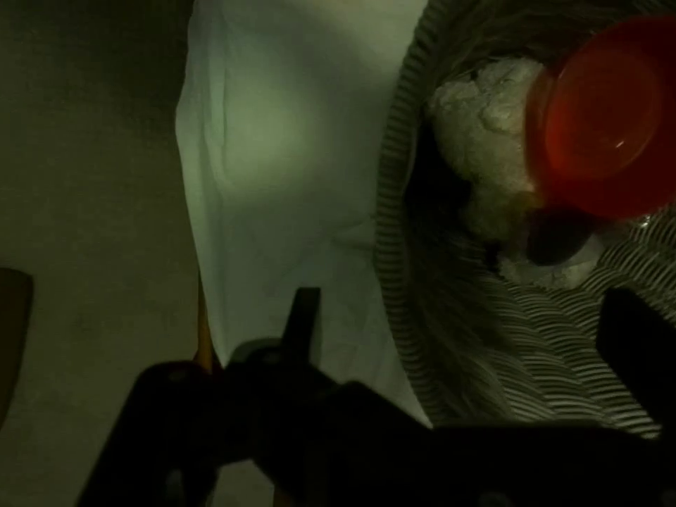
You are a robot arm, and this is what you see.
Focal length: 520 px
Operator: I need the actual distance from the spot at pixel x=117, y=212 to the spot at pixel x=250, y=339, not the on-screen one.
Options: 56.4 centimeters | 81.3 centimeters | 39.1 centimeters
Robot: 81.3 centimeters
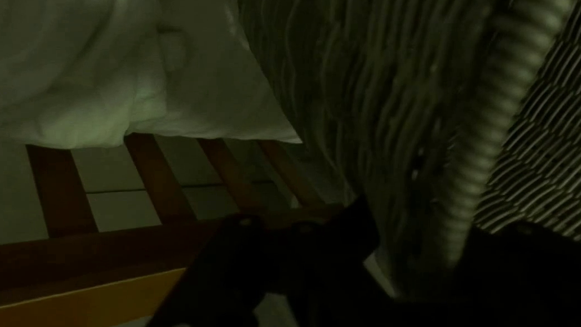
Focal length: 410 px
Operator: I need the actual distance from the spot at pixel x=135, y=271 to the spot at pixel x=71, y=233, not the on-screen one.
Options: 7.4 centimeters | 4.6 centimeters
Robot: 7.4 centimeters
